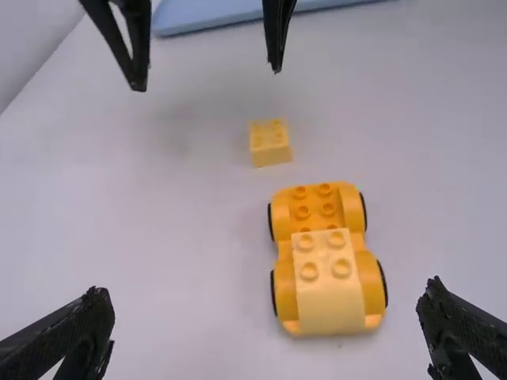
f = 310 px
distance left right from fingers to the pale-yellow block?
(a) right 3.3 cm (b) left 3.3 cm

(a)

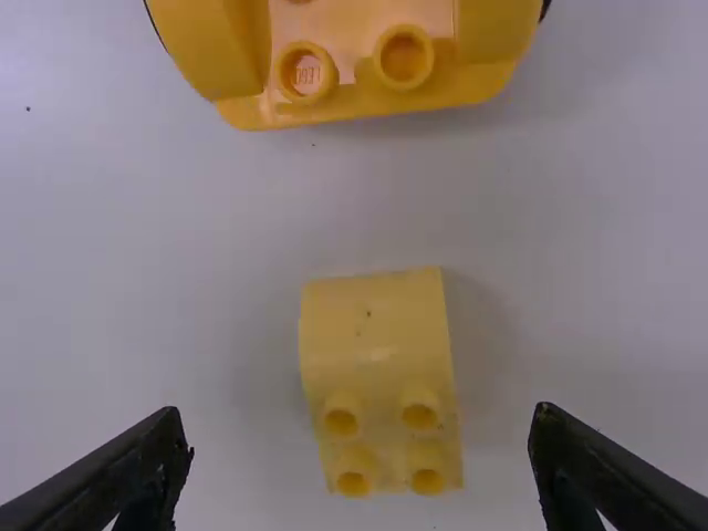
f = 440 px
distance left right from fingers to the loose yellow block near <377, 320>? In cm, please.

Right 0.4 cm

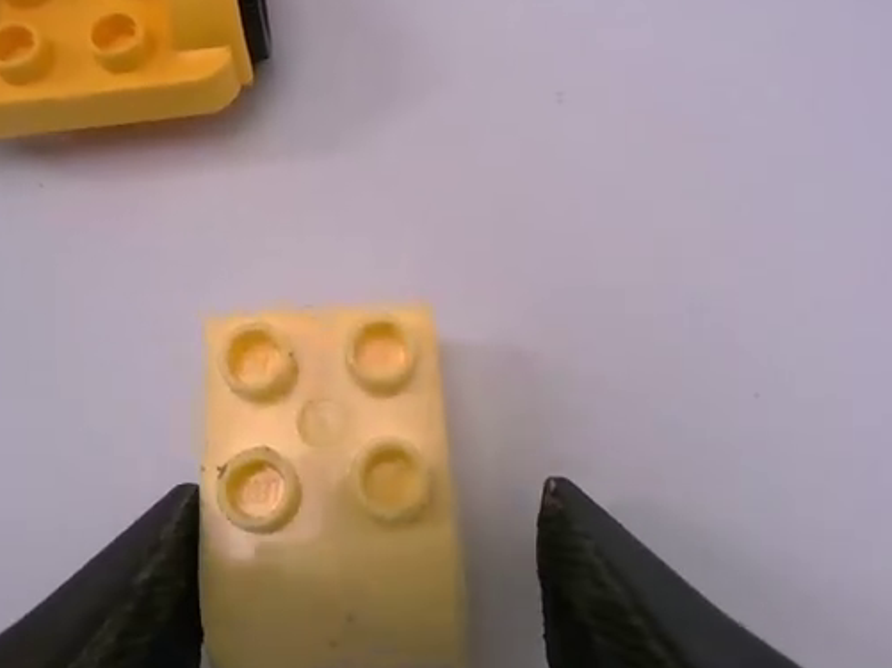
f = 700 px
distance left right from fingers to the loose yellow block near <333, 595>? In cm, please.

Left 0.5 cm

